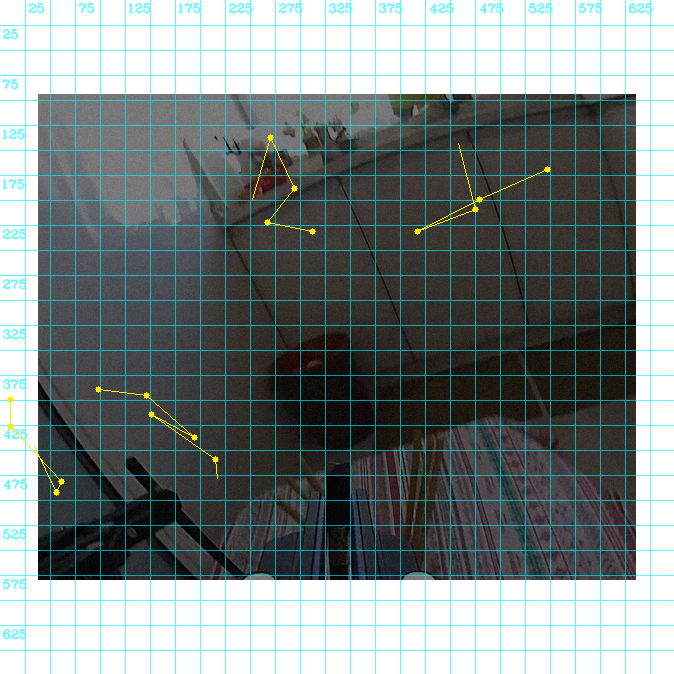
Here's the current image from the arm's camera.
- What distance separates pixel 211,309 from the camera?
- I'd say 1070 mm.
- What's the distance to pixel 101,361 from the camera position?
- Around 667 mm.
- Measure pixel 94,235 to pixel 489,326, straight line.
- Just about 1141 mm.
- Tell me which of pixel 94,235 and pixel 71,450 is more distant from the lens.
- I think pixel 94,235.
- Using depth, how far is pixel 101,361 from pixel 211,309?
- Straight line: 431 mm.
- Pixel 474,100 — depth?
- Roughly 1404 mm from the viewpoint.
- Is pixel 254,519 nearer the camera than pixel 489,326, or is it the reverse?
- Pixel 254,519, I think.
